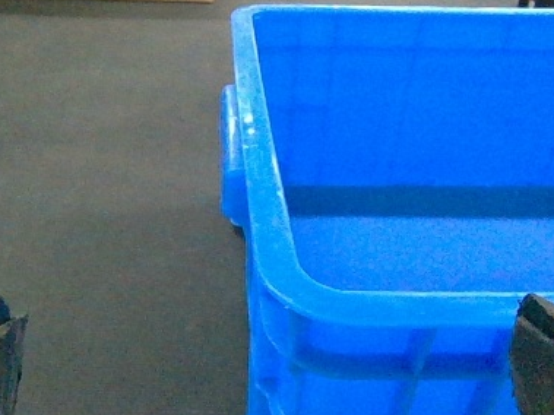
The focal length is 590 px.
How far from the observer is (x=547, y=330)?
3.94 inches

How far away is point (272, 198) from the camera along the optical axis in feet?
0.75

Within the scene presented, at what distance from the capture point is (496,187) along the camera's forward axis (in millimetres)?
552

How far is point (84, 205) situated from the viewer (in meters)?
0.52

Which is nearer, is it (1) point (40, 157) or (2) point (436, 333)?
(2) point (436, 333)

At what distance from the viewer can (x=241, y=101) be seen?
304 millimetres

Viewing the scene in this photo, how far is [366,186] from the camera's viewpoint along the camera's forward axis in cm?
53.9

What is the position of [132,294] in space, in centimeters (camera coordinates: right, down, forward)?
(-10.5, 6.3, 42.3)

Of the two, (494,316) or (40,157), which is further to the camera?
(40,157)

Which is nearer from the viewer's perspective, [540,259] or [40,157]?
[540,259]

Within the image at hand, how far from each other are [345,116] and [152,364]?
256 millimetres

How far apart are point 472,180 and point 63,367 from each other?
0.38 meters

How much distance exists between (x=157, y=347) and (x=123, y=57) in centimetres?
58.5

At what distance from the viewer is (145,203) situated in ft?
1.73

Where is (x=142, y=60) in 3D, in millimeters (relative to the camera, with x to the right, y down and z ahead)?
(-197, -216, 846)

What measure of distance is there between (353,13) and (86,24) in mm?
677

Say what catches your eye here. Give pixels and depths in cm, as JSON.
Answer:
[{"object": "dark grey floor mat", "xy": [27, 187], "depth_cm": 53.6}]

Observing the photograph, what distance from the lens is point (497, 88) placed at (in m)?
0.50
